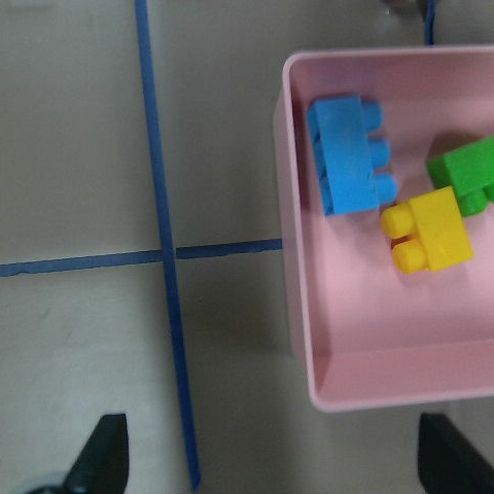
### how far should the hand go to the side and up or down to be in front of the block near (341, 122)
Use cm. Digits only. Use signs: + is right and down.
(+6.7, -13.2)

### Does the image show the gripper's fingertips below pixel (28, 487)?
no

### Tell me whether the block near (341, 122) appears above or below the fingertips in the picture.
above

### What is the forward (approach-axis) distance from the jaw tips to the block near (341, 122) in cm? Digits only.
23.8

